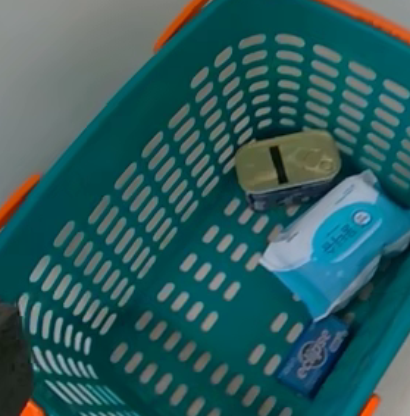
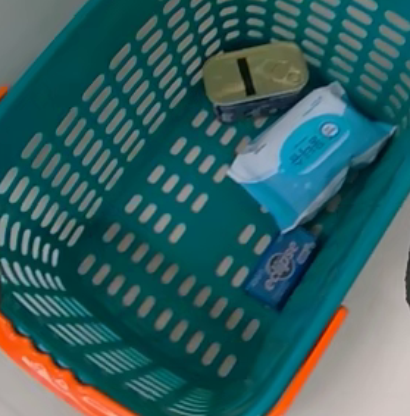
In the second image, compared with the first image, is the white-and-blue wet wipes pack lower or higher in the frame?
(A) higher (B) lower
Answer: (A)
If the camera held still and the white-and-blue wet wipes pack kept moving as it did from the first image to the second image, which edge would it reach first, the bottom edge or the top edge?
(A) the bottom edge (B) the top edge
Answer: (B)
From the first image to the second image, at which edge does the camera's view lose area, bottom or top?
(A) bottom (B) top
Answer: (B)
